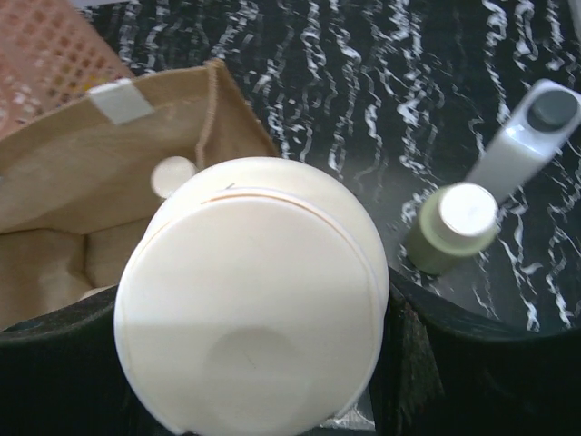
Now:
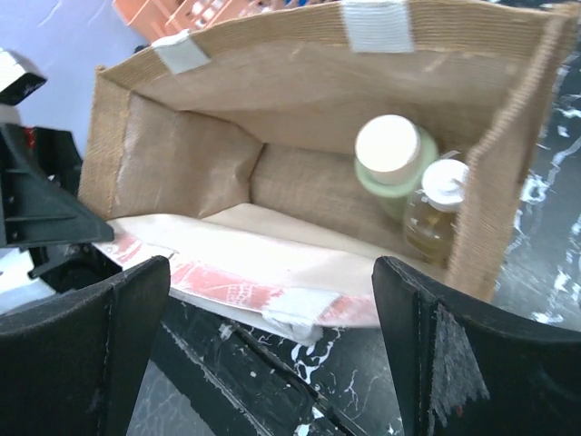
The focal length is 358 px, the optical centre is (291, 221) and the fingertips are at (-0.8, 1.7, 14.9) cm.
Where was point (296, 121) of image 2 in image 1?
[104, 198]
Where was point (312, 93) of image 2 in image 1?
[105, 170]
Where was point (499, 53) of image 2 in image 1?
[200, 95]
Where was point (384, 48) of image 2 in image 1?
[135, 115]
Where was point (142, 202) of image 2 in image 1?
out of view
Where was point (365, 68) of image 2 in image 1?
[132, 134]
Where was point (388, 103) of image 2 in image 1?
[167, 154]
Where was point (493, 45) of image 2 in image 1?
[195, 92]
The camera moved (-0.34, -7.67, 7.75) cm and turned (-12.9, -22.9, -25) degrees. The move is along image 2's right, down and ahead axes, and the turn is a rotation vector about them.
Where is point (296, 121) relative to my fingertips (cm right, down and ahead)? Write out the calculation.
In image 1: (104, 198)
Lens distortion: small
With the camera's turn undone = (104, 198) rotated by (12.9, 22.9, 25) degrees = (295, 78)
Parallax in y = 78 - 121 = -43 px
Pixels from centre = 78 - 221 = -143 px
Depth = (focal length × move down - pixels from centre × move ahead) / parallax = (358 × (-7.67) - (-143) × 7.75) / (-43) = (-2745.86 - (-1108.25)) / (-43) = -1637.61 / (-43) = 38.1 cm
Right of the camera = (x - centre x) × depth / focal length = (296 - 291) × 38.1 / 358 = 0.5 cm
Down from the camera = (y - centre y) × depth / focal length = (121 - 221) × 38.1 / 358 = -10.6 cm
Offset = (right, down, depth) - fingertips = (0.5, -10.6, 38.1) - (-0.8, 1.7, 14.9) = (1.3, -12.3, 23.2) cm
Is that point where the fingertips would close? no
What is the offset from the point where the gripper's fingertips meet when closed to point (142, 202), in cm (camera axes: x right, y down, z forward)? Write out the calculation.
In image 1: out of view, so can't triangulate
Estimated depth ≈ 36.1 cm
Right of the camera = (x - centre x) × depth / focal length = (142 - 291) × 36.1 / 358 = -15.0 cm
Down from the camera = (y - centre y) × depth / focal length = (202 - 221) × 36.1 / 358 = -1.9 cm
Offset = (right, down, depth) - fingertips = (-15.0, -1.9, 36.1) - (-0.8, 1.7, 14.9) = (-14.2, -3.6, 21.2) cm
Is that point where the fingertips would close? no
